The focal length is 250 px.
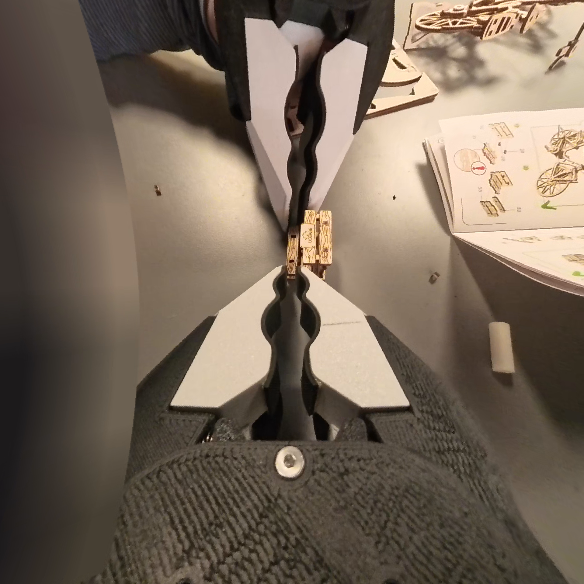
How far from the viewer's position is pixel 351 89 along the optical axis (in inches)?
5.29

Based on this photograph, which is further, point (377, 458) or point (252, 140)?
point (252, 140)

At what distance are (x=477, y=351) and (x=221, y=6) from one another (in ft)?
0.722

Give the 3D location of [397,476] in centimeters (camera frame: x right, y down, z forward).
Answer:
(2.1, 3.6, 4.8)

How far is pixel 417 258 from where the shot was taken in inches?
6.47

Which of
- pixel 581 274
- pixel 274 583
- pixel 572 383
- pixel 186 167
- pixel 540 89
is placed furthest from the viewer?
pixel 540 89

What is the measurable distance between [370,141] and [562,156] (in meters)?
0.131

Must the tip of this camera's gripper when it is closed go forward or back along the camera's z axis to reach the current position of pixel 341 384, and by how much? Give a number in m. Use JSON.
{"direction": "back", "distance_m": 0.083}

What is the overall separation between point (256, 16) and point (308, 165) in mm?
69

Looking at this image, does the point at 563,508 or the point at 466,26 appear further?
the point at 466,26

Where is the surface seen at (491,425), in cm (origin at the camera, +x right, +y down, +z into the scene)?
(10.7, 7.1, 13.1)

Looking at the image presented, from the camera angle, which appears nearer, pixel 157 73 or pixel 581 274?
pixel 581 274

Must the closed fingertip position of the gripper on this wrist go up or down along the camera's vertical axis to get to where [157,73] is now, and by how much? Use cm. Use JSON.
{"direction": "up", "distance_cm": 19.0}

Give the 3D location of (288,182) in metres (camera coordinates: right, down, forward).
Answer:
(-0.002, -0.064, 0.145)

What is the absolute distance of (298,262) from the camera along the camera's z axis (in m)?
0.156

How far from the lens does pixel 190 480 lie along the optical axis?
0.048m

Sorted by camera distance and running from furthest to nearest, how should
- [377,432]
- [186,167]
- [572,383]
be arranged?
1. [186,167]
2. [572,383]
3. [377,432]

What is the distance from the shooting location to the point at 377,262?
0.537 ft

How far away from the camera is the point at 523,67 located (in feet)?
0.746

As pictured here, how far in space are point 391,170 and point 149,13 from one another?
21.7 centimetres

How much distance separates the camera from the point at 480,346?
0.475 feet

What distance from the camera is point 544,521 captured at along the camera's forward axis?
117mm

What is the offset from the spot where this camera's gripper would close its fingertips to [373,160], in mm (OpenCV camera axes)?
(64, -90, 39)

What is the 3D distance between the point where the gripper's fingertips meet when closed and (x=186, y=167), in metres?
0.124

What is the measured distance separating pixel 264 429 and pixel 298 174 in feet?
0.586

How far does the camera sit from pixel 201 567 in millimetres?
38

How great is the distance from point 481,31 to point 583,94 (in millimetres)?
109
